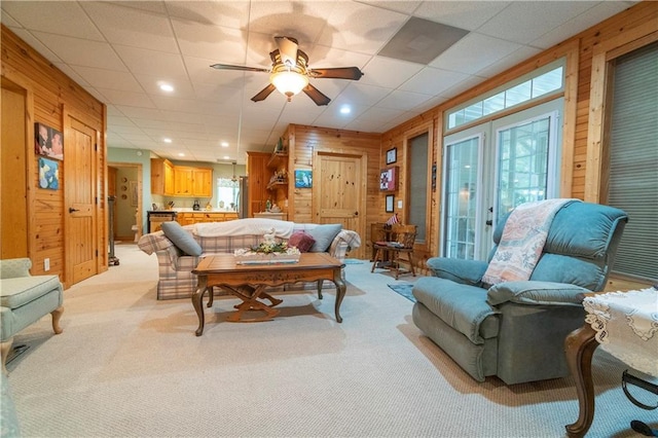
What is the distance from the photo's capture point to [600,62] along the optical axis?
231 centimetres

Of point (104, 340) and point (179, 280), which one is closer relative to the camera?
point (104, 340)

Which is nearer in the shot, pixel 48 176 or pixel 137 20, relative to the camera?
pixel 137 20

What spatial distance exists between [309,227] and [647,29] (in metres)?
3.61

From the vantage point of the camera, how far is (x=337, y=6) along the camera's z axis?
217 cm

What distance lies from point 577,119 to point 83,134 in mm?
5839

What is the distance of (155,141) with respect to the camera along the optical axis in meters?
6.54

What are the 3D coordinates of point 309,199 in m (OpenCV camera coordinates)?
(-0.37, -0.37, 5.39)

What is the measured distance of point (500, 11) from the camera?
2.21m

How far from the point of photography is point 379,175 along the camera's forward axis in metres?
5.84

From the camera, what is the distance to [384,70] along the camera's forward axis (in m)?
3.20

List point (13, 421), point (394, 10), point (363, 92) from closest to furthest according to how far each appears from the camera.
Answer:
point (13, 421)
point (394, 10)
point (363, 92)

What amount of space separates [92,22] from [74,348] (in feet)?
8.75

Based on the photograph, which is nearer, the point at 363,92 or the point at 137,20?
the point at 137,20

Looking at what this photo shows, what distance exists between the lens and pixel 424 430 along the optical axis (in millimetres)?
1277

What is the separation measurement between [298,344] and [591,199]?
8.89ft

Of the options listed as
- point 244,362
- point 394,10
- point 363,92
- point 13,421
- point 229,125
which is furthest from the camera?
point 229,125

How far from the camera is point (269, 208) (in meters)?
5.89

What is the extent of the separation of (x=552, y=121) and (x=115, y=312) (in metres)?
4.66

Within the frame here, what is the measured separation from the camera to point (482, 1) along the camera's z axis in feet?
6.93

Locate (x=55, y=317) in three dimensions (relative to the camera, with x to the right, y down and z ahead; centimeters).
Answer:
(-215, 77, 216)

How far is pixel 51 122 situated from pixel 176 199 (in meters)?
6.08

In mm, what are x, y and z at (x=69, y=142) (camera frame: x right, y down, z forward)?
(-3287, -970, 3480)
